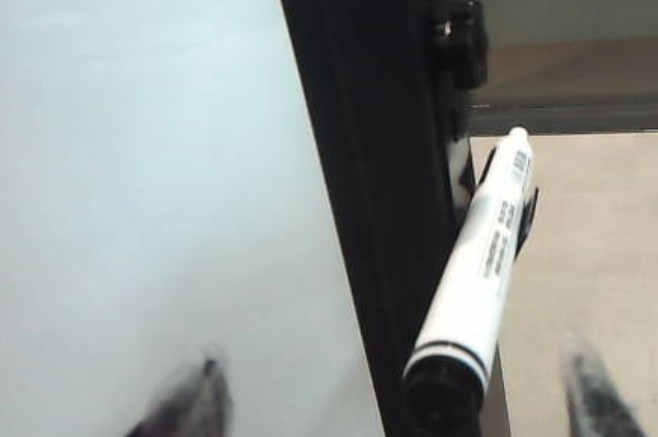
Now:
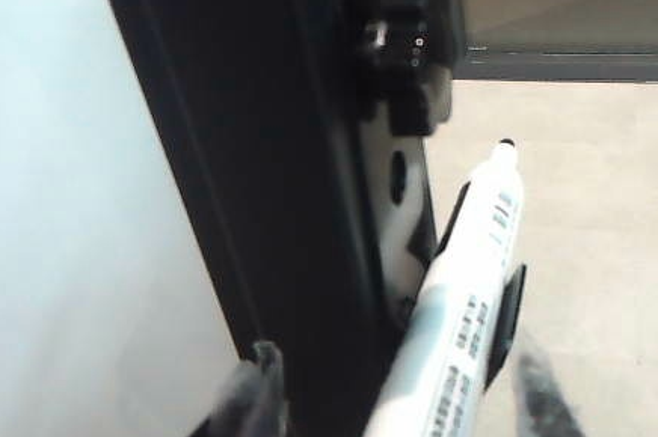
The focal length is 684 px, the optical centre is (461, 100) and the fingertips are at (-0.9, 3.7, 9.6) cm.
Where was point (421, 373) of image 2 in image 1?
[479, 231]
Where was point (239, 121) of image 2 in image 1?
[368, 82]
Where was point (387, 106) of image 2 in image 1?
[451, 72]
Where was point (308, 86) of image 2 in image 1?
[409, 58]
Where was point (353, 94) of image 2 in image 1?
[432, 64]
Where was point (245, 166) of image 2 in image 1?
[370, 111]
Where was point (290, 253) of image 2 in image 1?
[395, 168]
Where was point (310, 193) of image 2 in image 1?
[408, 125]
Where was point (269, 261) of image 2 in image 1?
[381, 174]
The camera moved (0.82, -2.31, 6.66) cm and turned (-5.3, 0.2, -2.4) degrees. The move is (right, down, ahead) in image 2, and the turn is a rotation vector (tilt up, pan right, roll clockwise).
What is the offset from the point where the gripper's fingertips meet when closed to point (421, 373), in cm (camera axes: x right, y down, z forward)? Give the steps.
In image 1: (479, 231)
Lens distortion: small
With the camera's turn undone = (479, 231) rotated by (5.3, -0.2, 2.4) degrees = (472, 167)
Shift in y = 167 - 373 = -206 px
Pixels from centre = 167 - 100 = 67 px
Depth = (focal length * move down - pixels from centre * move ahead) / shift = (684 * (-2.31) - 67 * 6.66) / (-206) = (-1580.04 - 446.22) / (-206) = -2026.26 / (-206) = 9.8 cm
Right of the camera = (x - centre x) * depth / focal length = (421 - 461) * 9.8 / 684 = -0.6 cm
Down from the camera = (y - centre y) * depth / focal length = (373 - 100) * 9.8 / 684 = 3.9 cm
From the fingertips = (right, down, depth) - fingertips = (-0.6, 3.9, 9.8) - (-0.9, 3.7, 9.6) = (0.3, 0.2, 0.2) cm
Between the fingers? yes
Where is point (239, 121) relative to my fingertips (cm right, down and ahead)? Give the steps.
In image 1: (368, 82)
Lens distortion: small
With the camera's turn undone = (368, 82) rotated by (5.3, -0.2, 2.4) degrees = (367, 14)
Shift in x = 367 - 239 = 128 px
Pixels from centre = 367 - 461 = -94 px
Depth = (focal length * move right - pixels from centre * move ahead) / shift = (684 * 0.82 - (-94) * 6.66) / 128 = (560.88 - (-626.04)) / 128 = 1186.92 / 128 = 9.3 cm
Right of the camera = (x - centre x) * depth / focal length = (239 - 461) * 9.3 / 684 = -3.0 cm
Down from the camera = (y - centre y) * depth / focal length = (121 - 100) * 9.3 / 684 = 0.3 cm
From the fingertips = (right, down, depth) - fingertips = (-3.0, 0.3, 9.3) - (-0.9, 3.7, 9.6) = (-2.1, -3.4, -0.3) cm
Between the fingers? no
